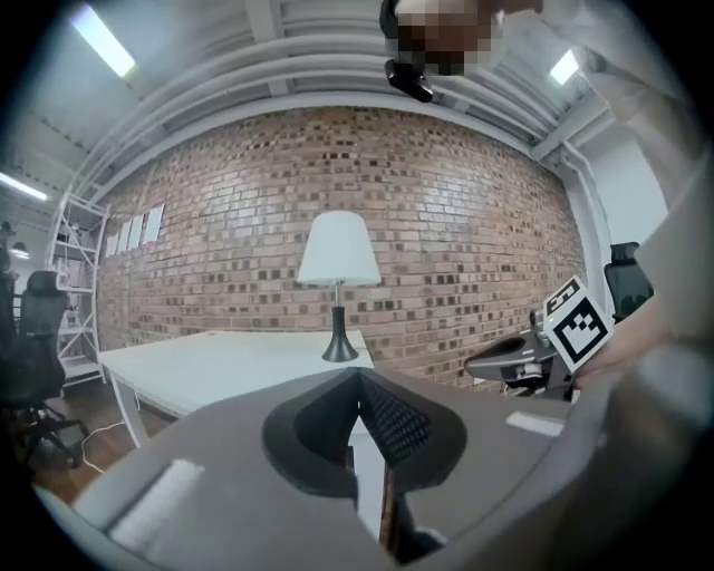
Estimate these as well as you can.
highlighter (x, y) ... not in frame
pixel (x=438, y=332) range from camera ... 0.848 m
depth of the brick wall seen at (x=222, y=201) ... 0.810 m
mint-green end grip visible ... false
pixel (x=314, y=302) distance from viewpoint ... 0.808 m
